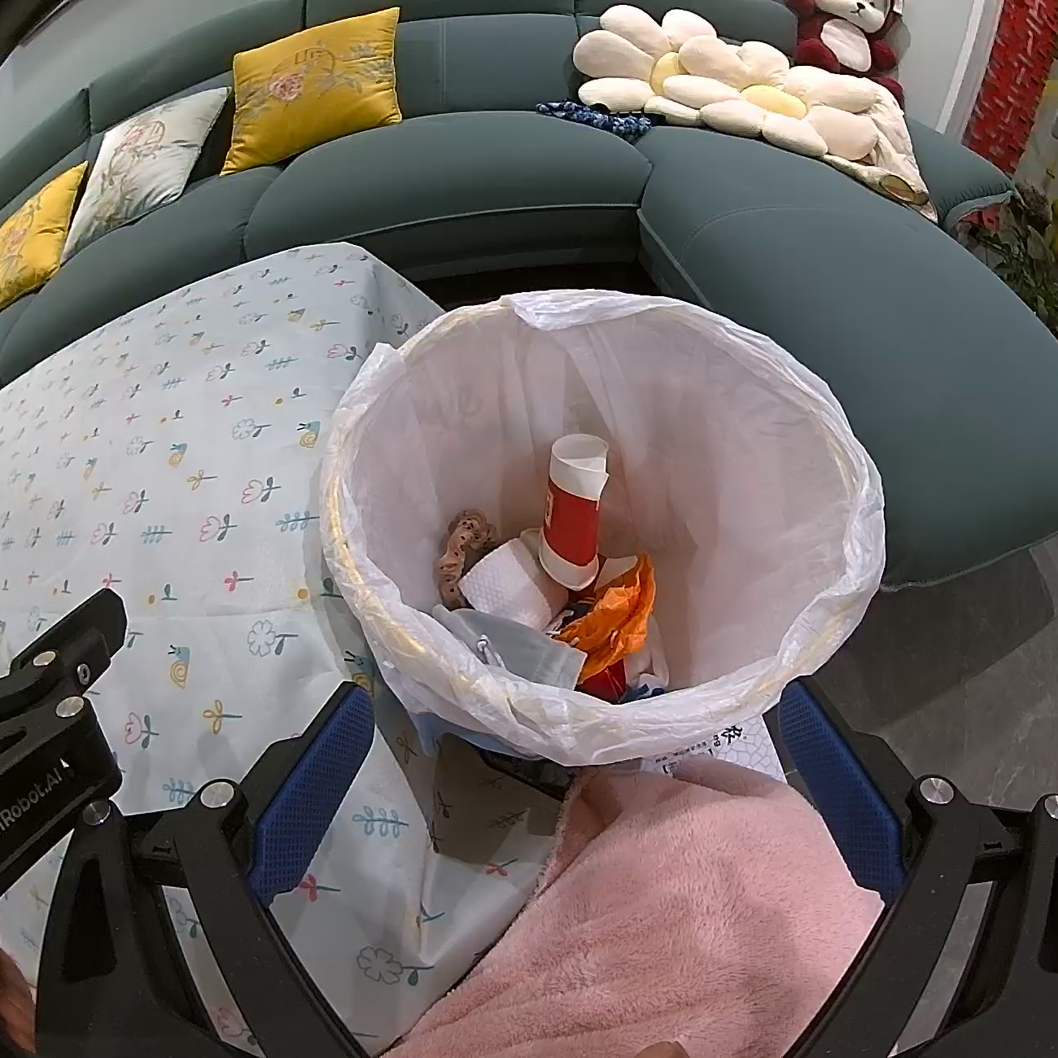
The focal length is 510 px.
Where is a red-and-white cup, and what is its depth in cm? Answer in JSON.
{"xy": [576, 472], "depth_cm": 31.1}
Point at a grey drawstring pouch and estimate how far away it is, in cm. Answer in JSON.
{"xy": [544, 666], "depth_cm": 29.6}
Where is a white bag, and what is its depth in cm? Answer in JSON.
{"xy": [748, 490], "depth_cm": 30.9}
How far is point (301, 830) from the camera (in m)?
0.07
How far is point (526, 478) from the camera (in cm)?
36.2
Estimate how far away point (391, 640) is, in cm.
16.0
